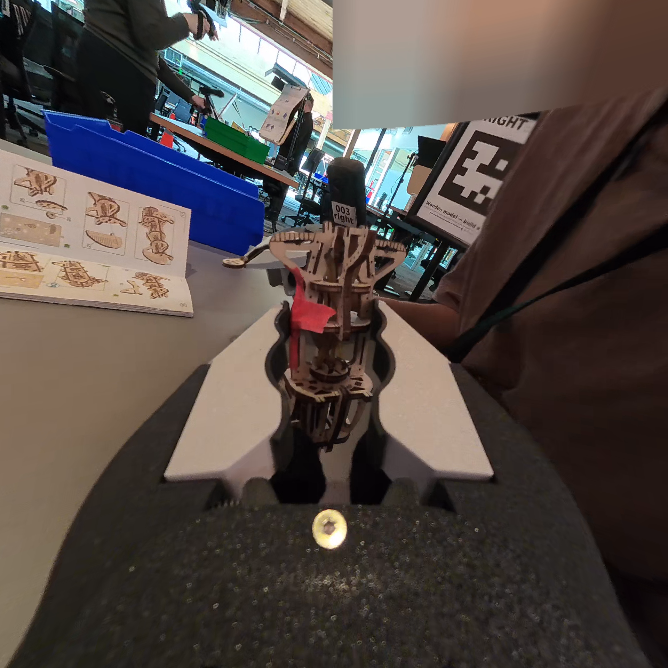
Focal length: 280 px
camera range to the spot at <280, 277> (metres) ... 0.347
camera range to the spot at <37, 400> (metres) ... 0.163
camera range to the spot at <465, 338> (metres) ... 0.332
camera range to the spot at <513, 293> (metres) ... 0.306
camera range to the spot at <93, 196> (metres) ... 0.298
camera range to the spot at <158, 56> (metres) ... 1.335
depth reading for the spot at <72, 226> (metres) ... 0.288
distance from the spot at <37, 400> to the spot at <158, 56> (metres) ... 1.915
